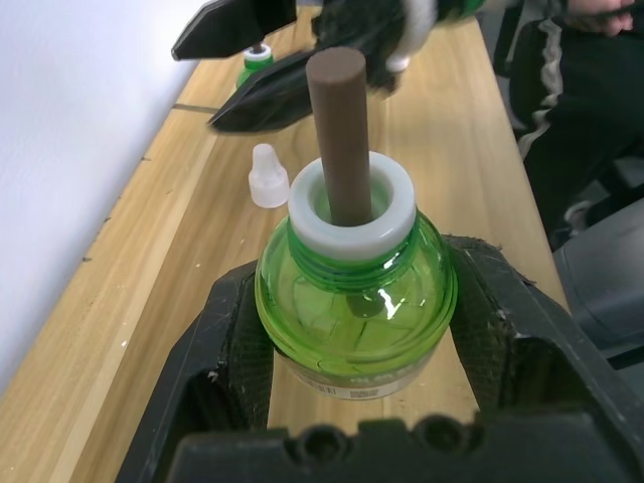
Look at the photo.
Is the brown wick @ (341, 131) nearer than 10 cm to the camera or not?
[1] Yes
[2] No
[1] Yes
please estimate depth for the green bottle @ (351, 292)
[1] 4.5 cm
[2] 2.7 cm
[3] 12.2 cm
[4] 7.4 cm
[4] 7.4 cm
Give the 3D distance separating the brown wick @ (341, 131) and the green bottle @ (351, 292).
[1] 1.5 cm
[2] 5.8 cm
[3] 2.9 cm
[3] 2.9 cm
